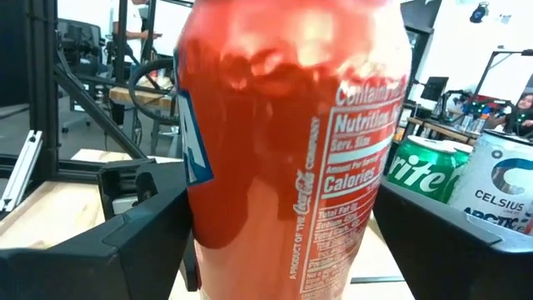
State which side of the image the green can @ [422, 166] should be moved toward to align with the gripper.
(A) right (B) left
B
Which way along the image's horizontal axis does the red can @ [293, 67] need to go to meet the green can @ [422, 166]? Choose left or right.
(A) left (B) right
B
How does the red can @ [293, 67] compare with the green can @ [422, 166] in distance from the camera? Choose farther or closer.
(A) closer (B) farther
A
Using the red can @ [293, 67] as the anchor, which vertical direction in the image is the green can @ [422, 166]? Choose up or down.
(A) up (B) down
B
